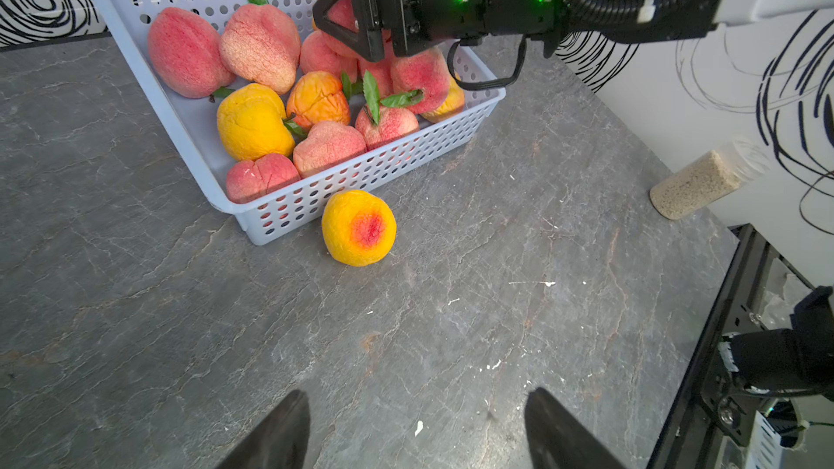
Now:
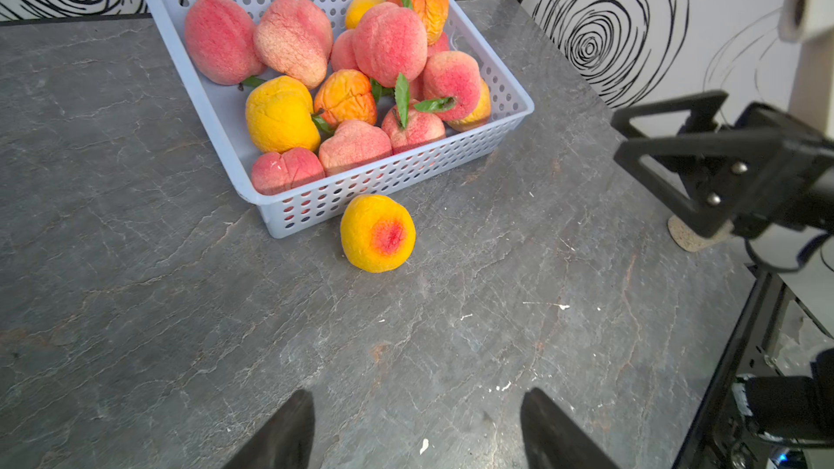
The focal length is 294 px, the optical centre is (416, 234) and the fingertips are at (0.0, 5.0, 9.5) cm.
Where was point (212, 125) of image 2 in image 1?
[180, 140]
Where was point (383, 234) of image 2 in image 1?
[362, 228]
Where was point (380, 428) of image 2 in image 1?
[375, 414]
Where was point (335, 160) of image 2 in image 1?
[309, 162]
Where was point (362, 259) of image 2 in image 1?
[345, 253]
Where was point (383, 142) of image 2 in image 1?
[356, 140]
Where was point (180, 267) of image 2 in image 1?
[166, 278]
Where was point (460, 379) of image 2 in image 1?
[450, 361]
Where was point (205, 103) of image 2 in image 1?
[172, 118]
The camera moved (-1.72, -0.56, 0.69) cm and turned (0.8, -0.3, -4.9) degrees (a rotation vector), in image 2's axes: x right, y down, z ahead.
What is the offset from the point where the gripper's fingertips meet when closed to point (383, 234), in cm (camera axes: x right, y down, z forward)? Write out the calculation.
Match in image 1: (362, 228)
Lens distortion: small
Corrected for the turn = (362, 228) rotated by (-0.8, 0.3, 4.9) degrees = (364, 228)
Disparity in x = 364 - 383 = -19 px
Pixels from centre = 364 - 416 = -52 px
Depth = (focal length · move right - pixels from centre · move ahead) / disparity = (294 · (-1.72) - (-52) · 0.69) / (-19) = (-505.68 - (-35.88)) / (-19) = -469.8 / (-19) = 24.7 cm
Right of the camera = (x - centre x) · depth / focal length = (383 - 416) · 24.7 / 294 = -2.8 cm
Down from the camera = (y - centre y) · depth / focal length = (234 - 234) · 24.7 / 294 = 0.0 cm
Offset = (right, down, depth) - fingertips = (-2.8, 0.0, 24.7) - (0.0, 5.0, 9.5) = (-2.8, -5.0, 15.2) cm
Between the fingers? no
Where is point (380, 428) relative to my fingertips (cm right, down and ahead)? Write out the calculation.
Match in image 1: (375, 414)
Lens distortion: small
Corrected for the turn = (375, 414) rotated by (-0.8, 0.3, 4.9) degrees = (361, 415)
Disparity in x = 361 - 380 = -19 px
Pixels from centre = 361 - 416 = -55 px
Depth = (focal length · move right - pixels from centre · move ahead) / disparity = (294 · (-1.72) - (-55) · 0.69) / (-19) = (-505.68 - (-37.95)) / (-19) = -467.73 / (-19) = 24.6 cm
Right of the camera ≈ -3.0 cm
Down from the camera ≈ 15.1 cm
Offset = (right, down, depth) - fingertips = (-3.0, 15.1, 24.6) - (0.0, 5.0, 9.5) = (-3.0, 10.1, 15.1) cm
Between the fingers? no
